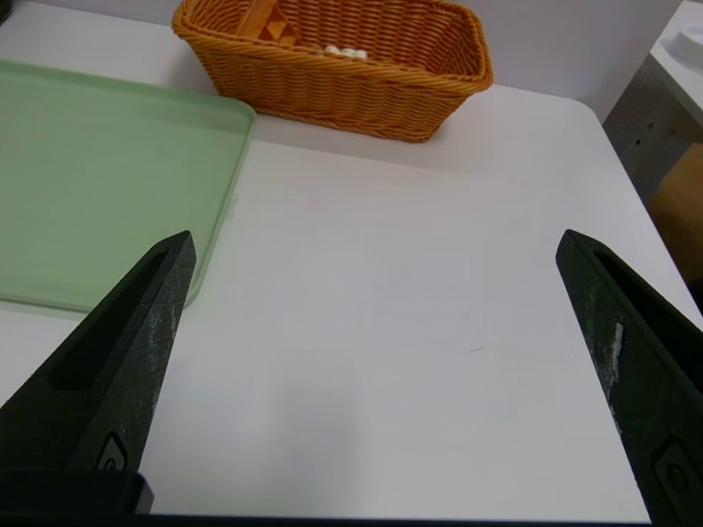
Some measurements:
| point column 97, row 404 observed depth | 7 centimeters |
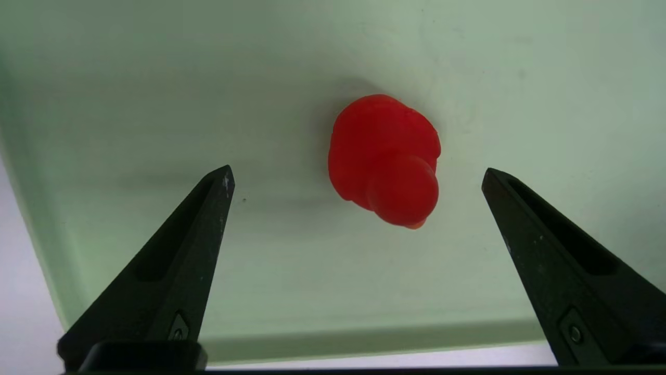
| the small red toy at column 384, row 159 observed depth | 12 centimeters |
